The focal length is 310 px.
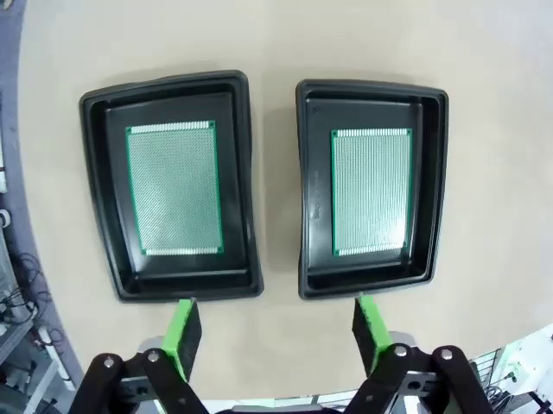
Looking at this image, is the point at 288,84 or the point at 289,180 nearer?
the point at 288,84

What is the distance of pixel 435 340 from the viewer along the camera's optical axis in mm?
351

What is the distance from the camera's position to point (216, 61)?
0.237 metres

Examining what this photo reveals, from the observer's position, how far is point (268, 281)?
0.300 m

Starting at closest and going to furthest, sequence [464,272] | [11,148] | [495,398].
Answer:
[464,272]
[495,398]
[11,148]

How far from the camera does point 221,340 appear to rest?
317mm

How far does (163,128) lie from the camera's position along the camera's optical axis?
0.806ft

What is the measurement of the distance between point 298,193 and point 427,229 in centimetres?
13.0

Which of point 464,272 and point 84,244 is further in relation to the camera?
point 464,272

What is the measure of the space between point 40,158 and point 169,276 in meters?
0.180

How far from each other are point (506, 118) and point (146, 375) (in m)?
0.394

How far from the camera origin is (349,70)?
249mm

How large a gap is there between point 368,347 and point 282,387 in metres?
0.294

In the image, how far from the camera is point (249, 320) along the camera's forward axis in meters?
0.312

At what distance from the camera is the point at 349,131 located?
10.36 inches

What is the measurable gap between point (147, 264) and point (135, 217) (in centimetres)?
4.8

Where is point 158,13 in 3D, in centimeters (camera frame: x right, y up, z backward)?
(-10.3, 17.2, -21.7)

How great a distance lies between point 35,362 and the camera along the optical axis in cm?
134.6

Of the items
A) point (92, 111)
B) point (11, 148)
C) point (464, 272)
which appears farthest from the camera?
point (11, 148)

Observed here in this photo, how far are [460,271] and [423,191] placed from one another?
0.428ft

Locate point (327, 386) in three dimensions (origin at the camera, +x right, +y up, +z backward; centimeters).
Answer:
(6.5, -22.8, -35.5)

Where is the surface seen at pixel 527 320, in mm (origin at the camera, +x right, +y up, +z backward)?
(421, -184, -375)
